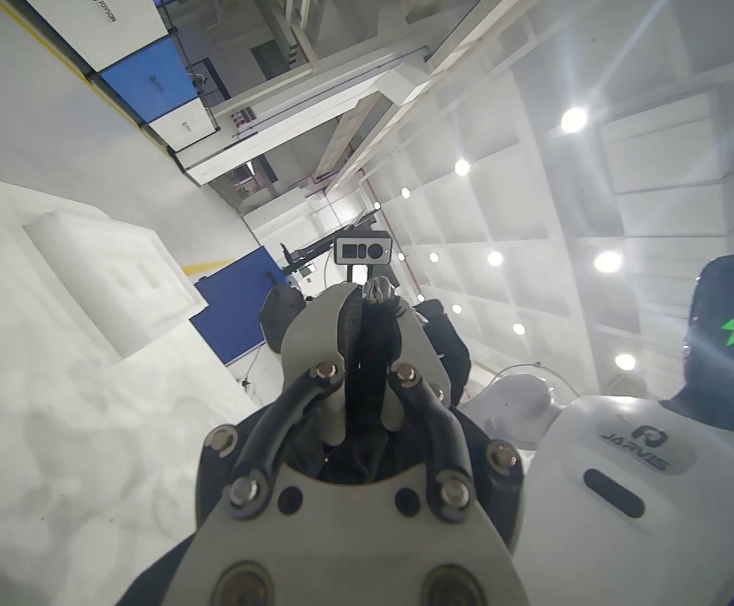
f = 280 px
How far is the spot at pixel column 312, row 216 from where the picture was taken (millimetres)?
6866 mm
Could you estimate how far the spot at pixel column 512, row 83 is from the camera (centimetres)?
296.4 cm
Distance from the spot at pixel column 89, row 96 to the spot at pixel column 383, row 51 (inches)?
141.5 in
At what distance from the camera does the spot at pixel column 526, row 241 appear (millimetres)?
3856 mm
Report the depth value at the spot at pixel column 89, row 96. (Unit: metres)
2.458 m
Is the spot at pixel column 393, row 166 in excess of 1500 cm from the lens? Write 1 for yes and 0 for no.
0
